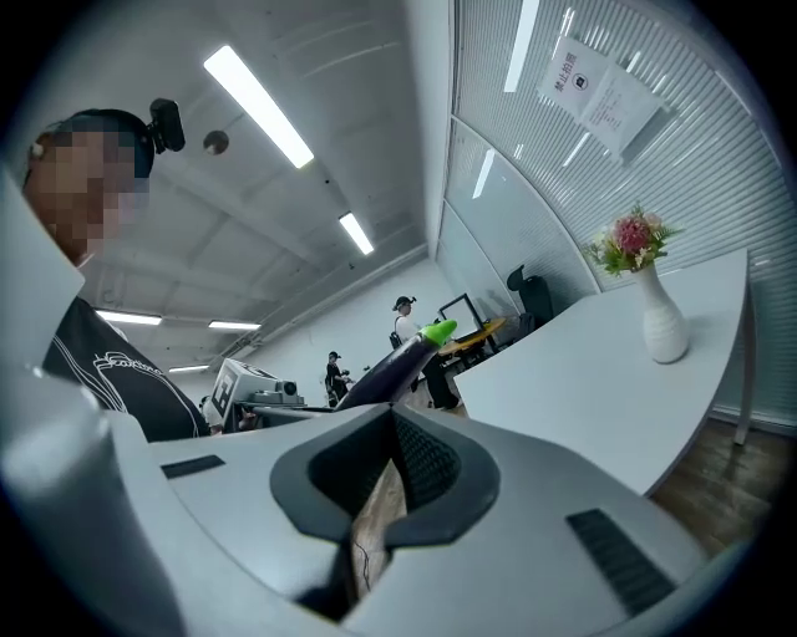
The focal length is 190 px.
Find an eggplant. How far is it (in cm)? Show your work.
Pixel: (392, 360)
Opposite edges: (386, 356), (412, 381)
Size in pixels = sqrt((412 - 386)^2 + (381 - 356)^2) = 36 px
Real size ≈ 3.0 cm
Distance = focal length * real size / size in pixels = 190 * 3.0 / 36 = 15.8 cm
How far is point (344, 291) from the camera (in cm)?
462.5
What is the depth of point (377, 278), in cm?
484.2
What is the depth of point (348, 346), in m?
4.660
